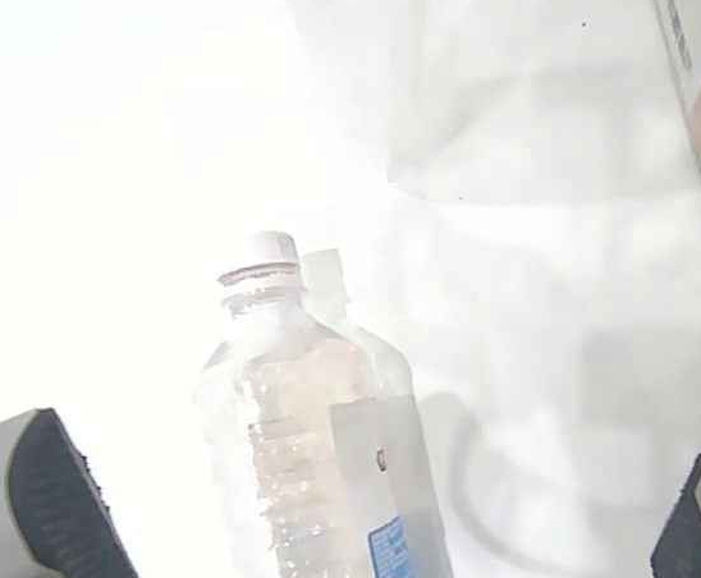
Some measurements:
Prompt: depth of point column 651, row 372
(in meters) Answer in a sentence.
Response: In camera coordinates, point column 651, row 372 has a depth of 0.221 m.

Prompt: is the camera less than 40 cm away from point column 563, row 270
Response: yes

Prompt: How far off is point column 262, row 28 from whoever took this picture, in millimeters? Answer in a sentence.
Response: Seen from the camera, point column 262, row 28 lies at a depth of 290 mm.

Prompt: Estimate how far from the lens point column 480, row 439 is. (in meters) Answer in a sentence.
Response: The depth of point column 480, row 439 is 0.238 m.

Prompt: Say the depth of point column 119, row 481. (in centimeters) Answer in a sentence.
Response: Looking through the camera, point column 119, row 481 is about 28.9 cm away.

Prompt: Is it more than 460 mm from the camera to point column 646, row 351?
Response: no

